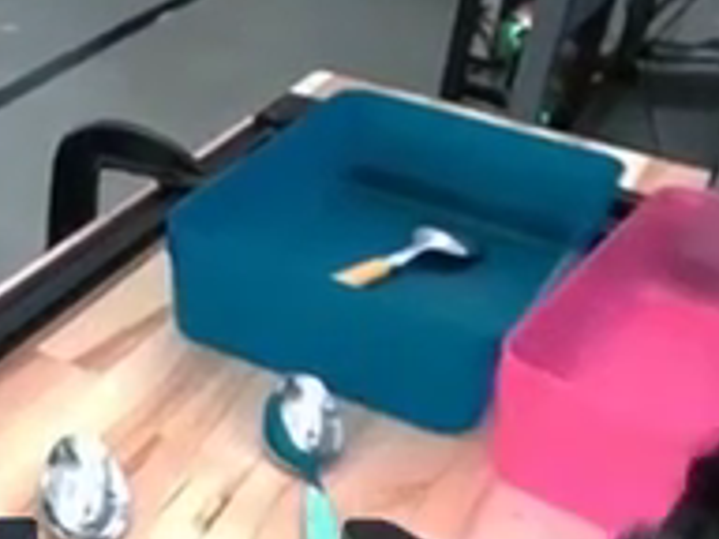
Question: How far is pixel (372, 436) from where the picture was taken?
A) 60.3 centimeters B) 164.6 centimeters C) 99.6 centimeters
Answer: A

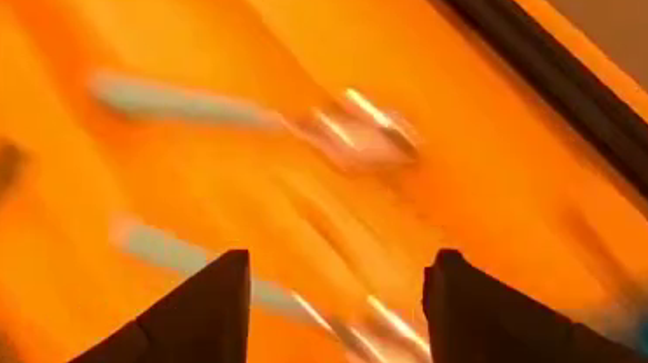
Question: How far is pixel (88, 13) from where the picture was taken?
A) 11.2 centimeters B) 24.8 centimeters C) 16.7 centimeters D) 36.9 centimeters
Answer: D

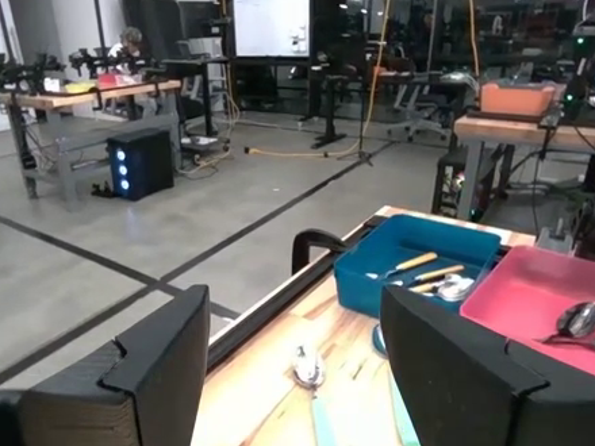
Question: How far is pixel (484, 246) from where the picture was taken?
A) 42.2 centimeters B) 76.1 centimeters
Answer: B

